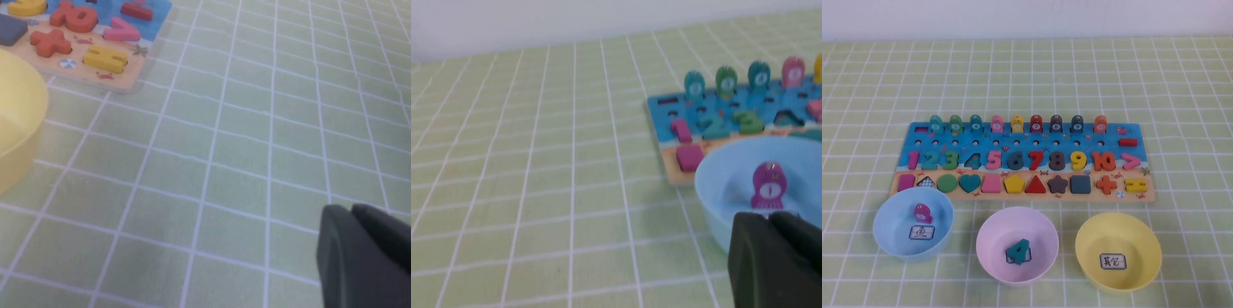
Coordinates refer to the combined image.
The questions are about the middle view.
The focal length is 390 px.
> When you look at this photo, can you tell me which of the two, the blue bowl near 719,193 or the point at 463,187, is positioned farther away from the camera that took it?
The farther one is the point at 463,187.
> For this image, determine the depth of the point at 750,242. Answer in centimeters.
It's about 9.6 centimeters away.
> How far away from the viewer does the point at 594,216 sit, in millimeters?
It's about 357 millimeters away.
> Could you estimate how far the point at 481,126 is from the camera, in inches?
21.3 inches from the camera.
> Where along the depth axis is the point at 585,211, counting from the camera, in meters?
The point at 585,211 sits about 0.365 meters away.
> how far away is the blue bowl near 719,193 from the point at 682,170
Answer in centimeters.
Approximately 5.7 centimeters.
